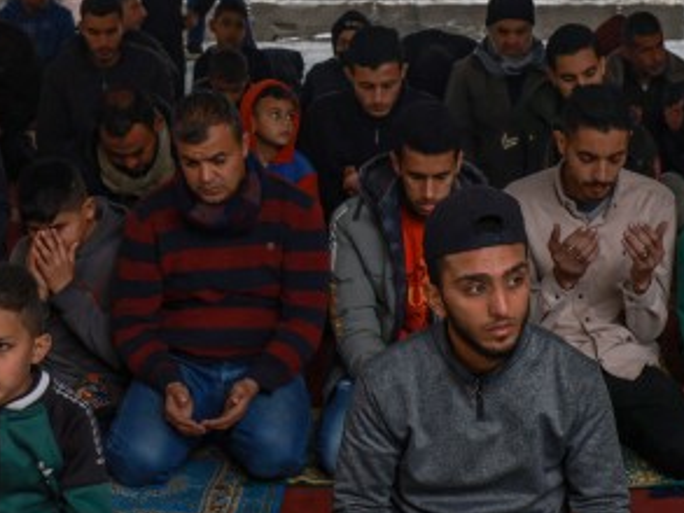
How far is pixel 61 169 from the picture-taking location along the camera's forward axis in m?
4.99

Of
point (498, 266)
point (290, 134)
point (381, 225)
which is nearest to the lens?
point (498, 266)

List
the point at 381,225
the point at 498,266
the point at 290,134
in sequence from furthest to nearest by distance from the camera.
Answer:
the point at 290,134
the point at 381,225
the point at 498,266

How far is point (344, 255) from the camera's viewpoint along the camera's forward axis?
15.1ft

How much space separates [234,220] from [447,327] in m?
1.52

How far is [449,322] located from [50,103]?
4.04 meters

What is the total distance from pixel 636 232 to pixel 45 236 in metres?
1.77

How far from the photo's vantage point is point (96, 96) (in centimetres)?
673

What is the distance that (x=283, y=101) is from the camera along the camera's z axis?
18.5ft

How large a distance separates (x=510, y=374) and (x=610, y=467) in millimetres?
283

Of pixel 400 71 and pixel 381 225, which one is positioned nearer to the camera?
pixel 381 225

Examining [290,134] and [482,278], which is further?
[290,134]

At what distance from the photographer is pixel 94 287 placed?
495cm

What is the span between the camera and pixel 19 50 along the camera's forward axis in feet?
25.5

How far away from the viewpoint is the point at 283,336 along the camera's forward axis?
181 inches

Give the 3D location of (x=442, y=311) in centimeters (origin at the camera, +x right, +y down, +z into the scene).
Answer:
(20, 11, 318)

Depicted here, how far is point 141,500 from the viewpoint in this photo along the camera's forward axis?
14.4 feet

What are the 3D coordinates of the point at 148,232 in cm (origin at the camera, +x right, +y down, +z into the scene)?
(-56, -7, 463)

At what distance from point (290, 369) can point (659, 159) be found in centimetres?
251

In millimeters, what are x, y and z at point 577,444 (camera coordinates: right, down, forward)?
(468, 373, 3129)

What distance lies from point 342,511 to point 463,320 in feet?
1.54

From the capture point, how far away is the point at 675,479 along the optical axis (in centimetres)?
447
